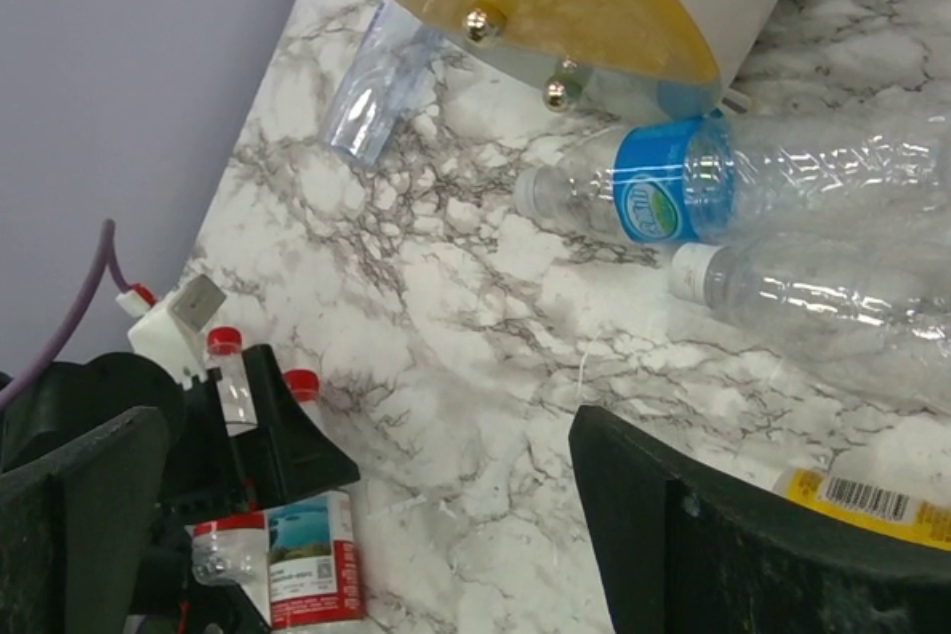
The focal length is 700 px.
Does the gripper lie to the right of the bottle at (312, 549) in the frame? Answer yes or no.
yes
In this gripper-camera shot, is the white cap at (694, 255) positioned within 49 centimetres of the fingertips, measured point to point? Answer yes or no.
yes
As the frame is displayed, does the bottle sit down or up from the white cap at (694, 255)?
down
